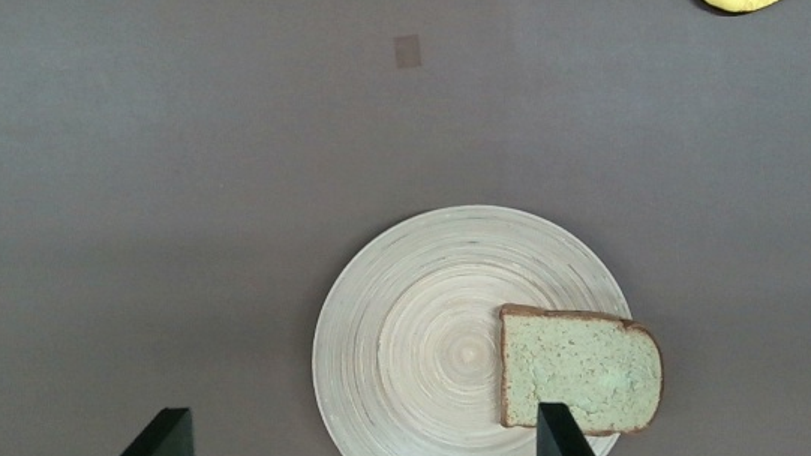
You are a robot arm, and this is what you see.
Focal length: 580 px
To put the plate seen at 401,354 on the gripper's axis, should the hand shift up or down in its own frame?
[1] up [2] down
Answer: 2
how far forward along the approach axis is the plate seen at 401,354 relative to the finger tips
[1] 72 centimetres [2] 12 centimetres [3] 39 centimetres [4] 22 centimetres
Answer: 3
